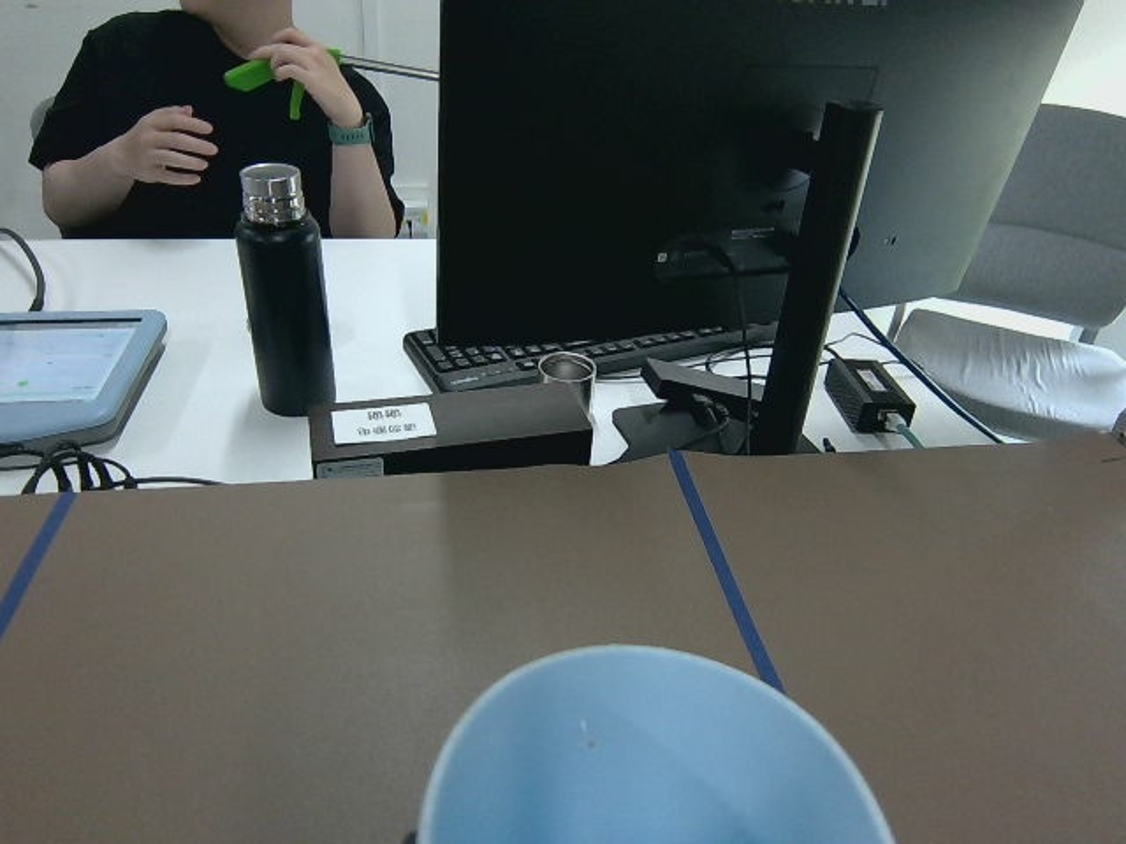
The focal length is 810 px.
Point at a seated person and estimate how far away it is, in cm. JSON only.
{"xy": [210, 122], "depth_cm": 117.8}
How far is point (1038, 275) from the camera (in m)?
1.797
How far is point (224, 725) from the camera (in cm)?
38.1
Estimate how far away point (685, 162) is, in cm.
59.7
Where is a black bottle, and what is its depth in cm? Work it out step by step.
Pixel: (284, 291)
Endpoints: (266, 164), (305, 416)
Size in the image = sqrt((305 - 266)^2 + (416 - 164)^2) = 255 px
Actual size: about 23.0 cm
Distance from the camera = focal length * actual size / size in the image = 810 * 23.0 / 255 = 73.1 cm
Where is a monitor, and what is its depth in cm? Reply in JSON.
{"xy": [706, 159], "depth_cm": 60.0}
